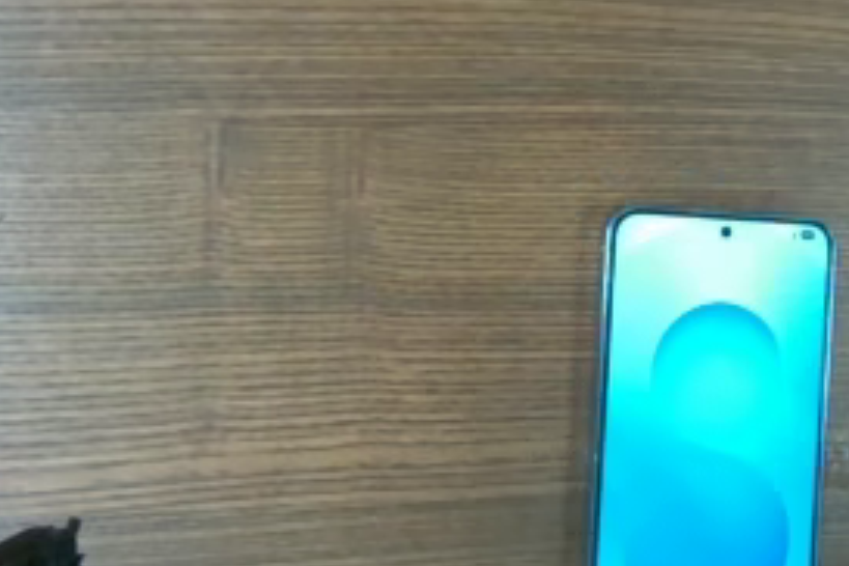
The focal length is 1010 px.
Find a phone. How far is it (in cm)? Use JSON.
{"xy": [716, 278], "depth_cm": 29.3}
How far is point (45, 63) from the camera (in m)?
0.254
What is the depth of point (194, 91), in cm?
26.4
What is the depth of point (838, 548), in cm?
31.3
